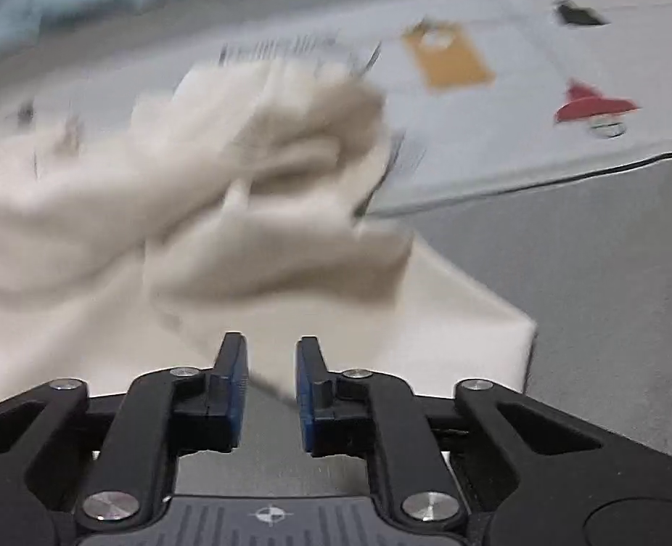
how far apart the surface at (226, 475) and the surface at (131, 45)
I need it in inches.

Straight line: 20.6 inches.

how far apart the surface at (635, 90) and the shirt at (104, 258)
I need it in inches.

Straight line: 17.1 inches.

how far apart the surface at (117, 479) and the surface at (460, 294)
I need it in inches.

Straight line: 8.7 inches.

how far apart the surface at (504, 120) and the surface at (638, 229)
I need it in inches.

Straight line: 5.4 inches.

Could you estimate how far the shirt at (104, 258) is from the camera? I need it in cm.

27.7 centimeters or so.

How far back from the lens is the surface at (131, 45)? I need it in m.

I'd estimate 0.571 meters.

